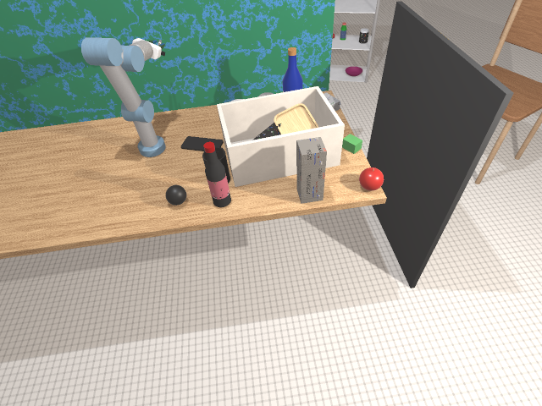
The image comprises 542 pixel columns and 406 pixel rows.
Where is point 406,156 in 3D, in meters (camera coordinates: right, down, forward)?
(0.571, -0.194, 1.436)

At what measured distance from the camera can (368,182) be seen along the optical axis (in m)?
1.08

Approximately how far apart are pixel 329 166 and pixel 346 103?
1642mm

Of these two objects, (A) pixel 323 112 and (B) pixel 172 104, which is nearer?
(A) pixel 323 112

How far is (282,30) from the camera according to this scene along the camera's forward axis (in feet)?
4.66

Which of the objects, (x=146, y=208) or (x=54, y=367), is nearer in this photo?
(x=146, y=208)

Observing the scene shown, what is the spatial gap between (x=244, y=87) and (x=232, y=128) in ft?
1.26

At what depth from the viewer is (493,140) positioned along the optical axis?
226.4 cm

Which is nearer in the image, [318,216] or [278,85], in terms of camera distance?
[278,85]

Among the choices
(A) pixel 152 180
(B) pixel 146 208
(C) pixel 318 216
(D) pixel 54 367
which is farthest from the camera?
(C) pixel 318 216

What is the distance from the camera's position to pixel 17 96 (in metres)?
1.47

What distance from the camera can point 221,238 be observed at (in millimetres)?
1849

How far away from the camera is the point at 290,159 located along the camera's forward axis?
114.3 cm

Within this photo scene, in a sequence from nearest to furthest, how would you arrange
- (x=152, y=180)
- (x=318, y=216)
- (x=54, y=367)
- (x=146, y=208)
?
(x=146, y=208) < (x=152, y=180) < (x=54, y=367) < (x=318, y=216)

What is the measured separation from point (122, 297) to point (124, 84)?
103.1 cm

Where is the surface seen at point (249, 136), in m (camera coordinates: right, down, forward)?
(-0.085, -0.260, 1.339)

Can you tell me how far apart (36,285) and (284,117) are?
1.50m

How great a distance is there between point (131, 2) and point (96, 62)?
0.44 m

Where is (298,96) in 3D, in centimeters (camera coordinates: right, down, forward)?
(10.2, -39.3, 126.4)

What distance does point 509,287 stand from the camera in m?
1.56

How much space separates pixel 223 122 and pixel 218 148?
90mm

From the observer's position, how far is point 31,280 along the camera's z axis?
173.7cm

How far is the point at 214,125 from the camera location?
1430mm
